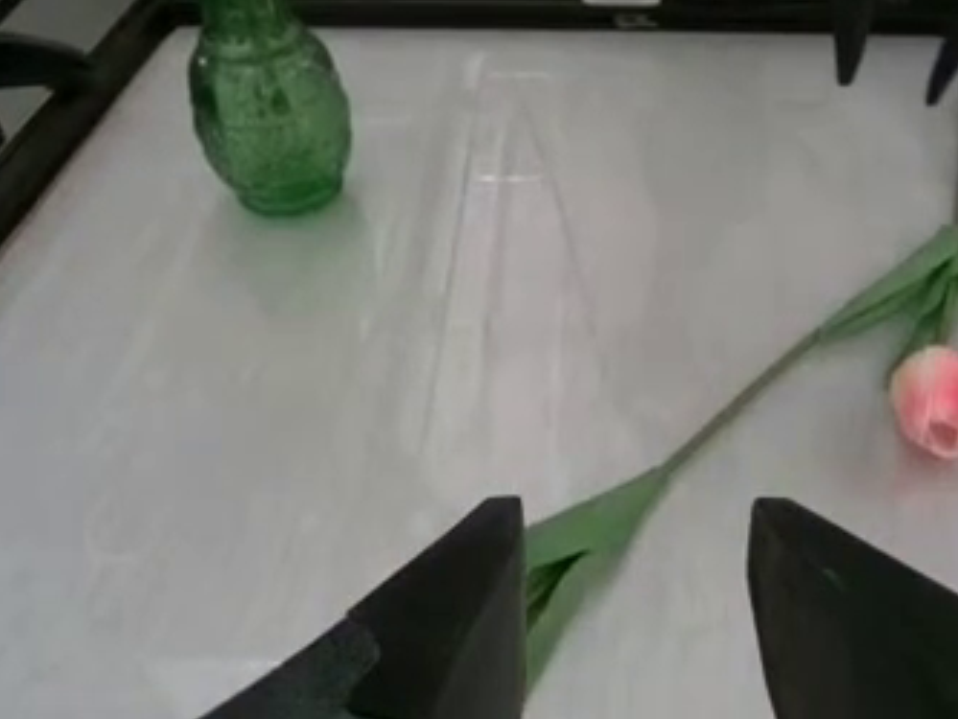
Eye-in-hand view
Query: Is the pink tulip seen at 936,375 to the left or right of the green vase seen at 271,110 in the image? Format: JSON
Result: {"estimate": "right"}
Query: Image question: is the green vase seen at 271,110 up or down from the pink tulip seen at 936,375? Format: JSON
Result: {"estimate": "up"}
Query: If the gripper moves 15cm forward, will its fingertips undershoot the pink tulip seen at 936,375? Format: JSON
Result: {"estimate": true}
